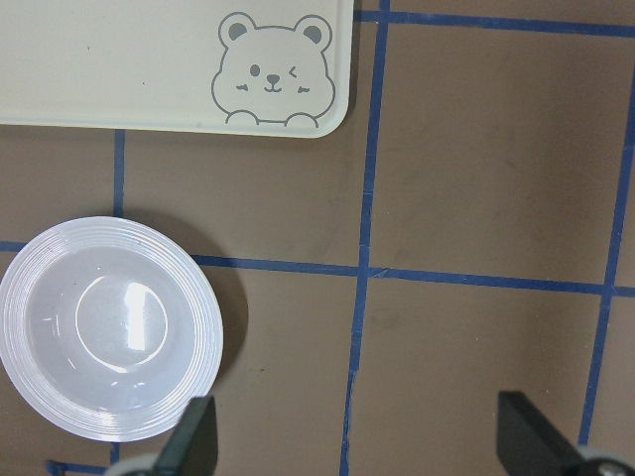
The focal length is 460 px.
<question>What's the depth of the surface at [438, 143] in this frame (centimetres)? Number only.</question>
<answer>43.2</answer>
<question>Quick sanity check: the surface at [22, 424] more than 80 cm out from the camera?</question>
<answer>No.</answer>
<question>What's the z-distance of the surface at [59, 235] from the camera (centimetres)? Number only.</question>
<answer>42.5</answer>
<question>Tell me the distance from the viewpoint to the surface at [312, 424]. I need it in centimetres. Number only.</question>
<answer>47.4</answer>
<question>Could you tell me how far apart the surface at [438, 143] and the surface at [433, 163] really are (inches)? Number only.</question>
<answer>0.7</answer>
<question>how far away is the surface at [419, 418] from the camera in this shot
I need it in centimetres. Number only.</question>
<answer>46.8</answer>
